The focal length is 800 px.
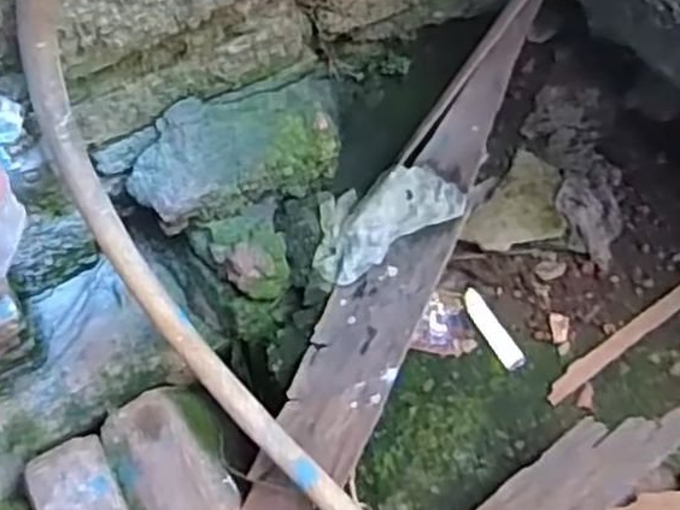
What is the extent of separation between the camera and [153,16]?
439 millimetres

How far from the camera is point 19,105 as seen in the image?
0.421m

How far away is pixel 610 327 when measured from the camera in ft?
1.911

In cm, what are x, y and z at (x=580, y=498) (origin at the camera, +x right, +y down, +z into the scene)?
(14.0, 14.3, 51.5)

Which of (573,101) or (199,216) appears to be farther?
(573,101)

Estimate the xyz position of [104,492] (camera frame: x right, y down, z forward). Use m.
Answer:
(-0.156, 0.156, 0.528)

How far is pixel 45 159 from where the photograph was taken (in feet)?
1.527

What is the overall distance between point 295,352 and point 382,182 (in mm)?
135

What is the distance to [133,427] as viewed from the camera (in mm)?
553

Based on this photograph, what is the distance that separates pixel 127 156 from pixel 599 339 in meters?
0.345

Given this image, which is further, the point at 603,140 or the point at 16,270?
the point at 603,140

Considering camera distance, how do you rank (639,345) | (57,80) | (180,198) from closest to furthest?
(57,80) → (180,198) → (639,345)

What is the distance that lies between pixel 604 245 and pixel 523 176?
72 millimetres

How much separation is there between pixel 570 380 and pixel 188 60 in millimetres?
328

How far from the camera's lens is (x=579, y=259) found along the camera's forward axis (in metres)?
0.591

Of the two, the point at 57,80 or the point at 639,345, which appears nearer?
the point at 57,80

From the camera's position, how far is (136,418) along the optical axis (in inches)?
21.82

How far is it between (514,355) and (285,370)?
0.156 metres

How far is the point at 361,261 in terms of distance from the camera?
22.70 inches

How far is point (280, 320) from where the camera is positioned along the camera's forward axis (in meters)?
0.589

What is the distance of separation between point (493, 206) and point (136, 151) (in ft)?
0.841

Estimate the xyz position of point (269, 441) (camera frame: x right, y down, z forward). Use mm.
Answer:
(-47, 119, 526)

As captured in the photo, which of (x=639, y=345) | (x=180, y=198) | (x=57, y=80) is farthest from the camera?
(x=639, y=345)
